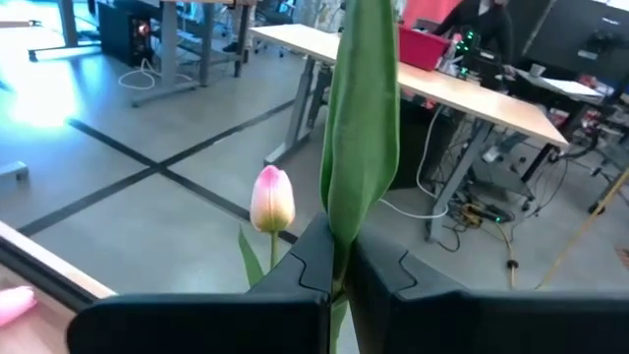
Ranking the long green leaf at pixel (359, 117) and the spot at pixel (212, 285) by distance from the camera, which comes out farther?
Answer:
The spot at pixel (212, 285)
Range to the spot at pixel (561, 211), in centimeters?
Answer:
About 305.8 centimeters
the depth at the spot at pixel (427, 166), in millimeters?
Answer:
About 2584 millimeters
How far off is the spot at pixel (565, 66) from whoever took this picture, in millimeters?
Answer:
About 2486 millimeters
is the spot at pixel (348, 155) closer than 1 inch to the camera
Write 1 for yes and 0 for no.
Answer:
0
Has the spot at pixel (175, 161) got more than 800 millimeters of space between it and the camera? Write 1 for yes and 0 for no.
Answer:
1
